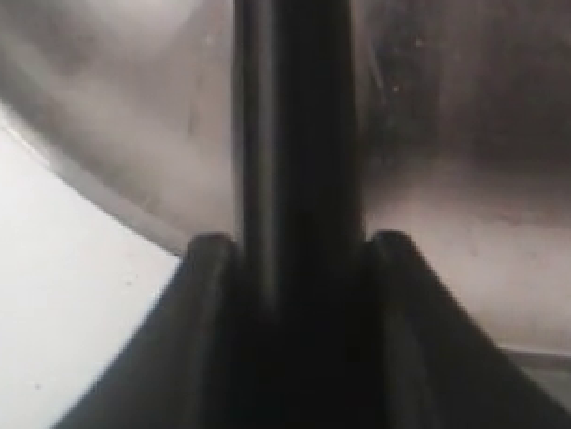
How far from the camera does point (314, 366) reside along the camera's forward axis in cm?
10.6

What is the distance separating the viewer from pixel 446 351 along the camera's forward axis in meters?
0.10

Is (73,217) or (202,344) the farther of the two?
(73,217)

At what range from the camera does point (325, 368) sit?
10.6 cm

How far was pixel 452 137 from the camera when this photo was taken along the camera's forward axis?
0.14 m

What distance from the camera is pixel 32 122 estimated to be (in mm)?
154

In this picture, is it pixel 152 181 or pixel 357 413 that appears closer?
pixel 357 413

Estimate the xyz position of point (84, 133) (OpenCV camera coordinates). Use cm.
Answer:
(-3.4, -1.4, 15.4)

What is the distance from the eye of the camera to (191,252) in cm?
11.8

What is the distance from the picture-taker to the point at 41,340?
0.582ft

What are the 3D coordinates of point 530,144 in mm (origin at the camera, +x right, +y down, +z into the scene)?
(37, -11, 138)

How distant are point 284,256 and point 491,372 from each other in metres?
0.03

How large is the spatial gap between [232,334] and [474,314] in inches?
1.79

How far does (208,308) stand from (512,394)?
3.5 centimetres

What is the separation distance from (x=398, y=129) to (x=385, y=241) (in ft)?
0.10

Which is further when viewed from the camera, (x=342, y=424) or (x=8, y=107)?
(x=8, y=107)

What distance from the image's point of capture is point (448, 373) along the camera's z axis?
0.306 feet

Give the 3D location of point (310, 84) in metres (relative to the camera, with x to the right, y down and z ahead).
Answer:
(0.003, -0.015, 0.109)

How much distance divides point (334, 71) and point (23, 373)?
10.1 centimetres

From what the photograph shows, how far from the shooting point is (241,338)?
0.11m
